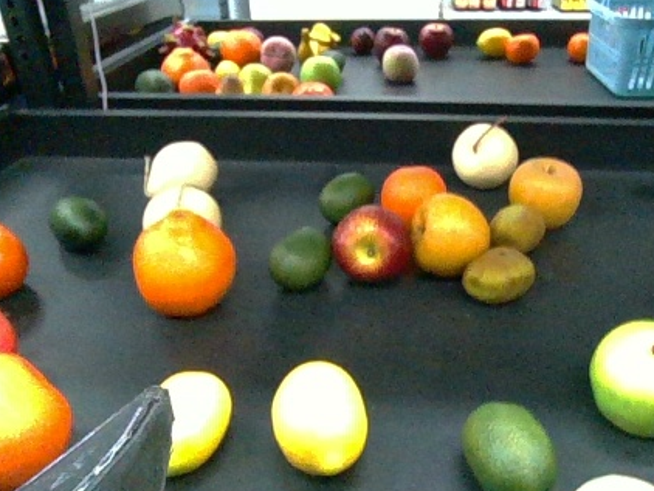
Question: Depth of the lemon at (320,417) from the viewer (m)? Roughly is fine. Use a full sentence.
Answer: The lemon at (320,417) appears at a camera distance of 0.43 meters.

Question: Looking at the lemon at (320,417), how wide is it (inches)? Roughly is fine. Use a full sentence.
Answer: The real width of the lemon at (320,417) is roughly 3 inches.

